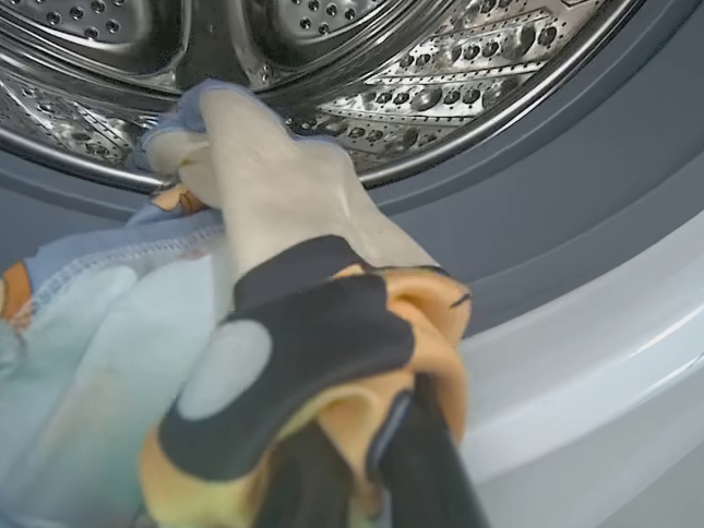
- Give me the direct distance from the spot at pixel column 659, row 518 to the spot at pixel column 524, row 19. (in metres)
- About 0.473 m, straight-line.
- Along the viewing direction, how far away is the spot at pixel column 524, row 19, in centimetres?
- Approximately 37.4 cm.
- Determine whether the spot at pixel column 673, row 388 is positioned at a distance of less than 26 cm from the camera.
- Yes
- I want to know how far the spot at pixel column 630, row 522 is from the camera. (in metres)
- 0.486 m or so.
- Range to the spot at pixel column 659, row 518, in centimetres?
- Looks like 49.8 cm.
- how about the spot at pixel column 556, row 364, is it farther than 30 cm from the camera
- No
